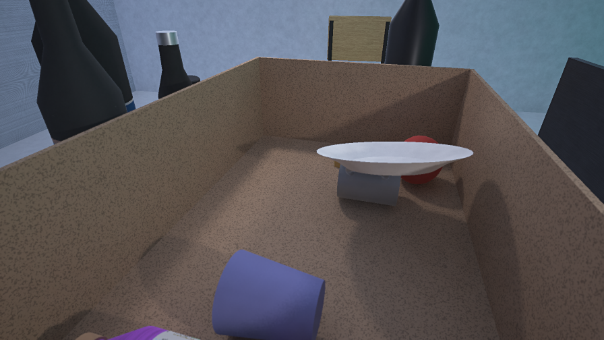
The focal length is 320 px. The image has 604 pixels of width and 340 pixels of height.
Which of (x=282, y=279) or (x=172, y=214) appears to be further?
(x=172, y=214)

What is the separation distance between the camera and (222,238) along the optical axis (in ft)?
1.346

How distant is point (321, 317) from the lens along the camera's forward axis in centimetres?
31.1

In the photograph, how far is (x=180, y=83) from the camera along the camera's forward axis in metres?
0.487

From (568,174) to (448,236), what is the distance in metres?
0.209

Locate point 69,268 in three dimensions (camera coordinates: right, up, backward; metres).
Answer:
(-0.211, -0.089, -0.287)

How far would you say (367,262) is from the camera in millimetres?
374

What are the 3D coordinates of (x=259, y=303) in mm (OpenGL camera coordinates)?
(-34, -108, -254)

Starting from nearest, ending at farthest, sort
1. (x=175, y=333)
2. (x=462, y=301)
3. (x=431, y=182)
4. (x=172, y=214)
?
(x=175, y=333)
(x=462, y=301)
(x=172, y=214)
(x=431, y=182)

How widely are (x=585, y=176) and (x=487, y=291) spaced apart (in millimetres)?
581

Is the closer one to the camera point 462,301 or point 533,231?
point 533,231

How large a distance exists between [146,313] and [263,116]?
46.0cm

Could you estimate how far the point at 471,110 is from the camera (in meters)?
0.496

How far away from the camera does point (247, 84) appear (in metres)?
0.596

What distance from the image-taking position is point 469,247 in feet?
1.303

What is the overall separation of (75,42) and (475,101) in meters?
0.514

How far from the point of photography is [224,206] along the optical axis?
1.550 feet

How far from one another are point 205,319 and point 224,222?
0.489ft

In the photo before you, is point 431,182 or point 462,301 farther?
point 431,182

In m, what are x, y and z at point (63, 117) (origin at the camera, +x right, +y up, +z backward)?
(-0.230, 0.051, -0.304)

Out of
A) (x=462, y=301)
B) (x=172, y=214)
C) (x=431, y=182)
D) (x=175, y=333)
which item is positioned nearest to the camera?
(x=175, y=333)

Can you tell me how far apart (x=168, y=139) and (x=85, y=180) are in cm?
12.0

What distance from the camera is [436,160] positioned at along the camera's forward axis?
0.396m
